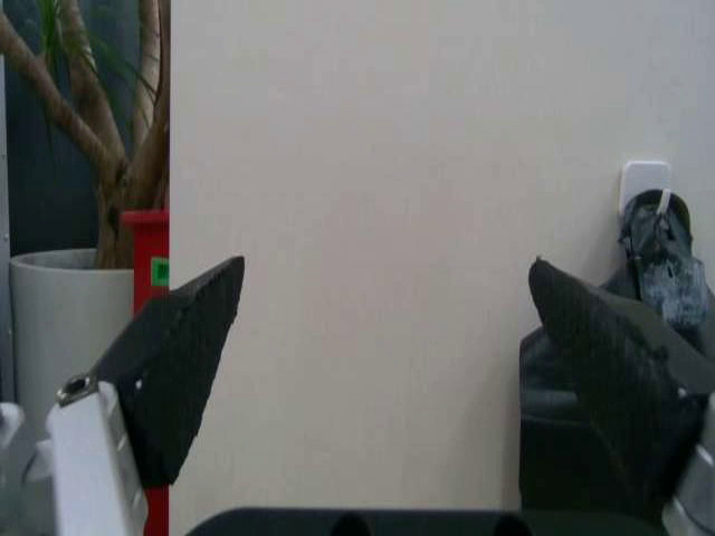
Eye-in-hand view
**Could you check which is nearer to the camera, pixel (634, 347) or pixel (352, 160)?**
pixel (634, 347)

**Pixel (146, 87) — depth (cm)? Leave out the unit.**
85.4

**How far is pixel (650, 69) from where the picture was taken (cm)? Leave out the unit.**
41.1

